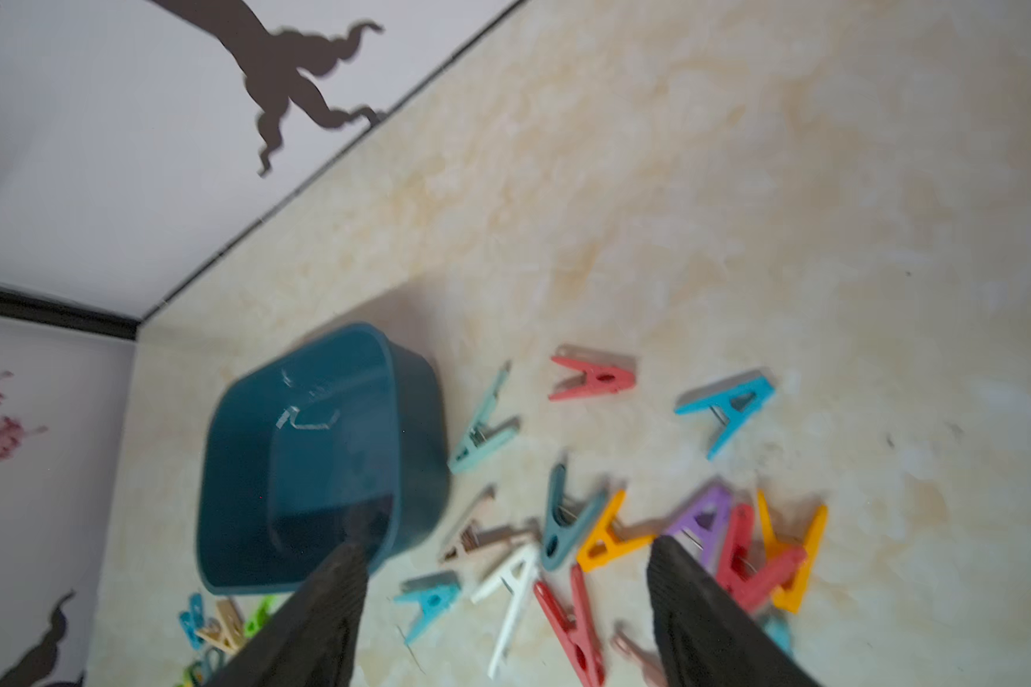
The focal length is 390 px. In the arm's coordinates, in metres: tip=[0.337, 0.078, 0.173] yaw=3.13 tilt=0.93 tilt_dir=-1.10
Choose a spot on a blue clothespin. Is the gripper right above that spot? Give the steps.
Blue clothespin: at (737, 397)
Where the gripper would land: (660, 521)
Error right in the image: about 0.049 m
Error up in the image: about 0.064 m
Image right, in the arm's axes = (cos(yaw), sin(yaw)) = (cos(3.13), sin(3.13)) = (-1.000, 0.012)
Image up, in the arm's axes = (-sin(yaw), cos(yaw)) = (-0.012, -1.000)
Move = error right * image right + error up * image up = 0.049 * (-1.000, 0.012) + 0.064 * (-0.012, -1.000) = (-0.050, -0.063) m
Goal = tip + move = (0.337, 0.078) + (-0.050, -0.063) = (0.287, 0.015) m
Distance to move = sqrt((-0.050)^2 + (-0.063)^2) = 0.080 m
Lined up (within 0.02 m)? 0.080 >= 0.02, so no
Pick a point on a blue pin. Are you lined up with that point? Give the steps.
Blue pin: at (436, 597)
Where the gripper would land: (660, 521)
Error right in the image: about -0.157 m
Error up in the image: about -0.054 m
Image right, in the arm's axes = (cos(yaw), sin(yaw)) = (cos(3.13), sin(3.13)) = (-1.000, 0.012)
Image up, in the arm's axes = (-sin(yaw), cos(yaw)) = (-0.012, -1.000)
Move = error right * image right + error up * image up = -0.157 * (-1.000, 0.012) + (-0.054) * (-0.012, -1.000) = (0.158, 0.052) m
Goal = tip + move = (0.337, 0.078) + (0.158, 0.052) = (0.495, 0.130) m
Distance to move = sqrt(0.158^2 + 0.052^2) = 0.166 m
Lined up (within 0.02 m)? 0.166 >= 0.02, so no
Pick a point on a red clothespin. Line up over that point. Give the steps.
Red clothespin: at (576, 636)
Where the gripper would land: (660, 521)
Error right in the image: about -0.052 m
Error up in the image: about -0.061 m
Image right, in the arm's axes = (cos(yaw), sin(yaw)) = (cos(3.13), sin(3.13)) = (-1.000, 0.012)
Image up, in the arm's axes = (-sin(yaw), cos(yaw)) = (-0.012, -1.000)
Move = error right * image right + error up * image up = -0.052 * (-1.000, 0.012) + (-0.061) * (-0.012, -1.000) = (0.053, 0.060) m
Goal = tip + move = (0.337, 0.078) + (0.053, 0.060) = (0.390, 0.138) m
Distance to move = sqrt(0.053^2 + 0.060^2) = 0.080 m
Lined up before the move (within 0.02 m)? 0.080 >= 0.02, so no
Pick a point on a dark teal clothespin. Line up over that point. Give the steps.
Dark teal clothespin: at (565, 531)
Where the gripper would land: (660, 521)
Error right in the image: about -0.056 m
Error up in the image: about -0.007 m
Image right, in the arm's axes = (cos(yaw), sin(yaw)) = (cos(3.13), sin(3.13)) = (-1.000, 0.012)
Image up, in the arm's axes = (-sin(yaw), cos(yaw)) = (-0.012, -1.000)
Move = error right * image right + error up * image up = -0.056 * (-1.000, 0.012) + (-0.007) * (-0.012, -1.000) = (0.056, 0.006) m
Goal = tip + move = (0.337, 0.078) + (0.056, 0.006) = (0.393, 0.084) m
Distance to move = sqrt(0.056^2 + 0.006^2) = 0.056 m
Lined up before the move (within 0.02 m)? 0.056 >= 0.02, so no
